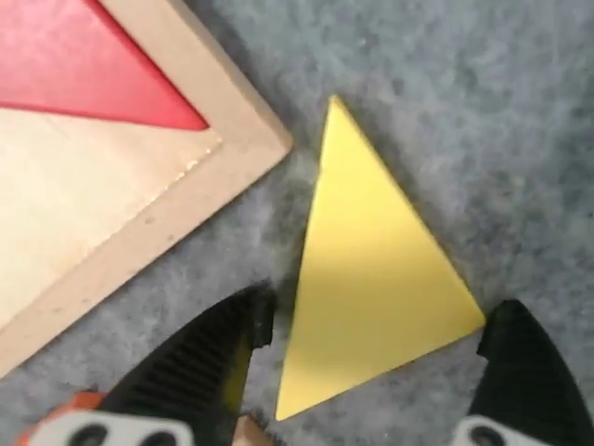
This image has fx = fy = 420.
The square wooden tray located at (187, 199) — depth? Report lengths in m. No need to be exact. approx. 0.09 meters
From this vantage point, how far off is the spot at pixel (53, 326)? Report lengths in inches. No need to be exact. approx. 4 inches
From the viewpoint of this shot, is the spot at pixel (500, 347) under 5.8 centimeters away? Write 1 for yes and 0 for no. 0
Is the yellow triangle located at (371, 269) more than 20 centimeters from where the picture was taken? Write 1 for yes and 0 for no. 0
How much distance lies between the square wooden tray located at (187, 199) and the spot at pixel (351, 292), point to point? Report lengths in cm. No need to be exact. approx. 5 centimeters
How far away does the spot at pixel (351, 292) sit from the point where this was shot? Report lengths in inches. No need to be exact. approx. 4 inches
